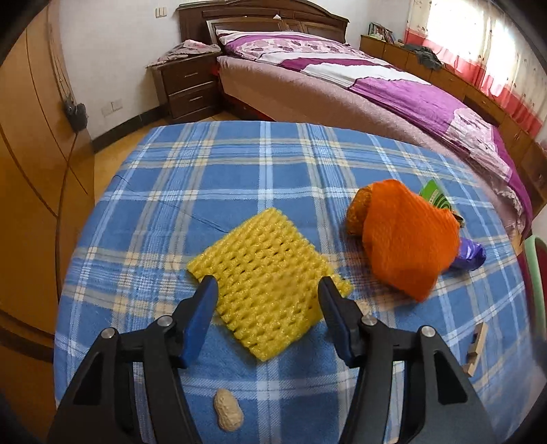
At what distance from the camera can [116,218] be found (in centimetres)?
15.6

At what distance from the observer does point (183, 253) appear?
14.4 centimetres

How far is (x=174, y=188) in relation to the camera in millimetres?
182

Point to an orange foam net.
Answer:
[407,236]

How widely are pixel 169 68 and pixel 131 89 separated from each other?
43.3 centimetres

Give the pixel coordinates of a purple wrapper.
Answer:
[472,254]

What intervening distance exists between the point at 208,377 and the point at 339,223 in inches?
5.85

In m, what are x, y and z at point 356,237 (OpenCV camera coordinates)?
(0.069, 0.009, 0.159)

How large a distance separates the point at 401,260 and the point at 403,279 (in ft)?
0.045

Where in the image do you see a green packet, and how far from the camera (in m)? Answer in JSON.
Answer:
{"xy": [436, 198], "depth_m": 0.177}

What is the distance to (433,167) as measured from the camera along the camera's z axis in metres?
0.238

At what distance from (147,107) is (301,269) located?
5.966ft

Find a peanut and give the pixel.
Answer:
[228, 413]

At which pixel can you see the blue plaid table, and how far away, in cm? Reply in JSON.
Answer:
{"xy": [219, 178], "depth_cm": 19.1}

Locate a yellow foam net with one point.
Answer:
[267, 273]

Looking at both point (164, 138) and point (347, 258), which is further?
point (164, 138)

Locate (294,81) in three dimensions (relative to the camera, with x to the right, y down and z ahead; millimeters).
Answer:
(105, -658, 793)

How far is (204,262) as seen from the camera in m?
0.131

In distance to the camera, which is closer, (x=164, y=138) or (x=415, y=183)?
(x=415, y=183)

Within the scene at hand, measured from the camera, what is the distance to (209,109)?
134.6 centimetres

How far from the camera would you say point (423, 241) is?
4.10 inches

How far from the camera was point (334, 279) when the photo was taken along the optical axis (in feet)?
0.432
